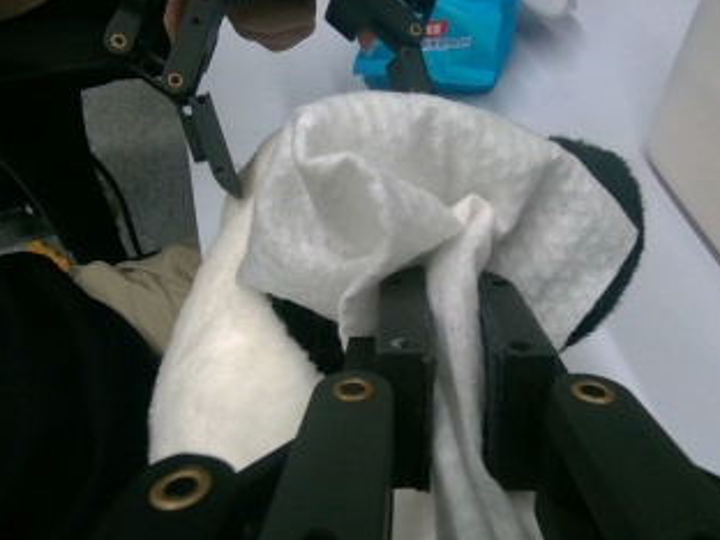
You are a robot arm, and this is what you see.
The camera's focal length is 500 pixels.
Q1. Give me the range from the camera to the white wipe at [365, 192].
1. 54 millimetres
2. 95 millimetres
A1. 2.

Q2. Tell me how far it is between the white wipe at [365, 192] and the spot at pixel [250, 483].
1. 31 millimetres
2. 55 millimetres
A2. 2.

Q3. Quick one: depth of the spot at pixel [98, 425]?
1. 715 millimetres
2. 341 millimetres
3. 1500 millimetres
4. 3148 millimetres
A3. 2.

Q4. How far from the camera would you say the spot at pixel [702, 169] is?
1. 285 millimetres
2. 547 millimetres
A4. 1.

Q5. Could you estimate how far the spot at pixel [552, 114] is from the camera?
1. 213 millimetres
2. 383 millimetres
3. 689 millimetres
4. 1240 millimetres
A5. 2.

